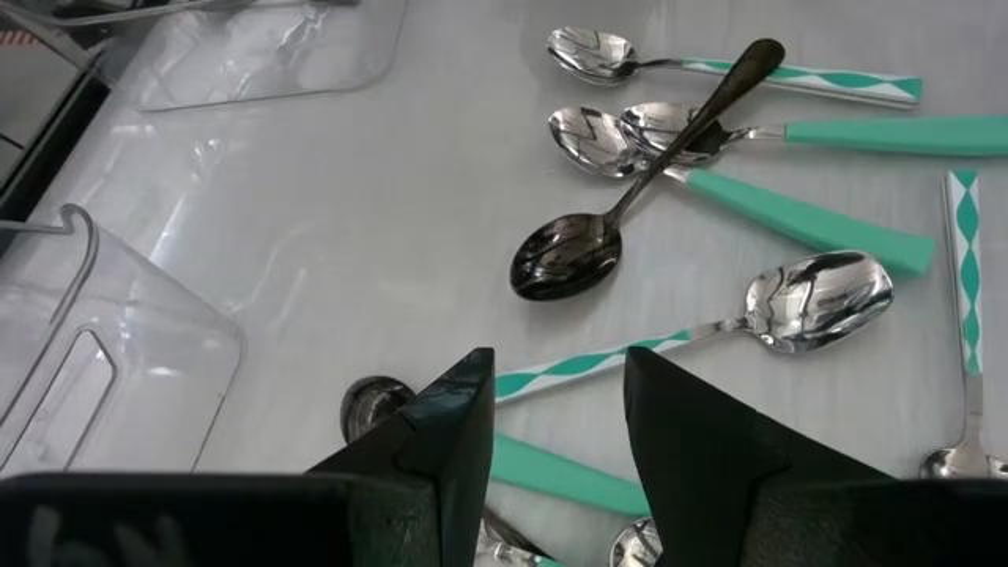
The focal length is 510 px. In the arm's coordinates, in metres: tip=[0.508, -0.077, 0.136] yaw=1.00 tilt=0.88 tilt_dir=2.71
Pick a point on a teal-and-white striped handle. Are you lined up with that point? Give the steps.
Teal-and-white striped handle: pixel (961, 180)
Going straight down, the gripper lands at: (583, 473)
Error right in the picture ≈ 0.184 m
Error up in the picture ≈ 0.121 m
Picture right, in the arm's axes = (cos(yaw), sin(yaw)) = (cos(1.00), sin(1.00)) = (0.540, 0.841)
Picture up, in the arm's axes = (-sin(yaw), cos(yaw)) = (-0.841, 0.540)
Move = error right · picture right + error up · picture up = 0.184 · (0.540, 0.841) + 0.121 · (-0.841, 0.540) = (-0.002, 0.220) m
New position = tip + move = (0.508, -0.077) + (-0.002, 0.220) = (0.506, 0.143) m
Length of the move = √((-0.002)² + 0.220²) = 0.220 m
Lined up (within 0.02 m)? 0.220 ≥ 0.02, so no
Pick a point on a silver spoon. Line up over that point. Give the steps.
Silver spoon: pixel (564, 260)
Going straight down, the gripper lands at: (583, 473)
Error right in the picture ≈ -0.001 m
Error up in the picture ≈ 0.094 m
Picture right, in the arm's axes = (cos(yaw), sin(yaw)) = (cos(1.00), sin(1.00)) = (0.540, 0.841)
Picture up, in the arm's axes = (-sin(yaw), cos(yaw)) = (-0.841, 0.540)
Move = error right · picture right + error up · picture up = -0.001 · (0.540, 0.841) + 0.094 · (-0.841, 0.540) = (-0.080, 0.050) m
New position = tip + move = (0.508, -0.077) + (-0.080, 0.050) = (0.428, -0.027) m
Length of the move = √((-0.080)² + 0.050²) = 0.094 m
Lined up before moving (within 0.02 m)? 0.094 ≥ 0.02, so no
